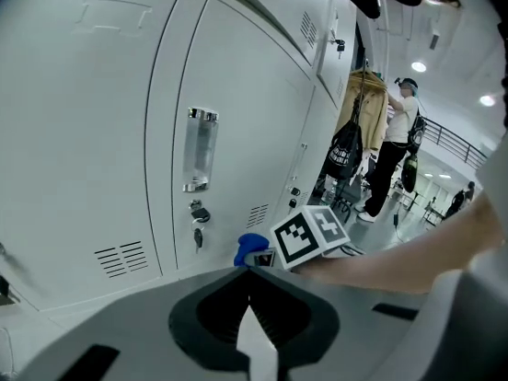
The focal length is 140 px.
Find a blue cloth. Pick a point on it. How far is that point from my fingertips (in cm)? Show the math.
Where the fingertips would meet: at (256, 260), depth: about 11.0 cm
Blue cloth: at (249, 243), depth: about 26.9 cm
Forward = object depth - fingertip depth = 26.9 - 11.0 = 15.9 cm
Right of the fingertips: about -0.3 cm
Down from the fingertips: about 4.0 cm
Total distance = sqrt(forward^2 + right^2 + down^2) = sqrt(15.9^2 + (-0.3)^2 + 4.0^2) = 16.4 cm
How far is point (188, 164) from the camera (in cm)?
16.4
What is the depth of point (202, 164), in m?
0.18
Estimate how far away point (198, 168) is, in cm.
17.7
